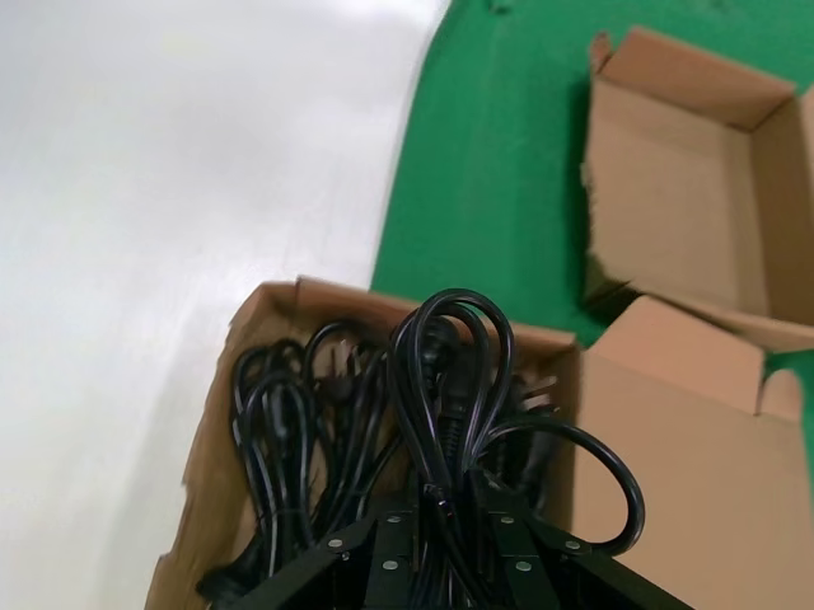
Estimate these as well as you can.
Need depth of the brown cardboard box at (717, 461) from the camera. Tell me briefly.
About 0.34 meters from the camera.
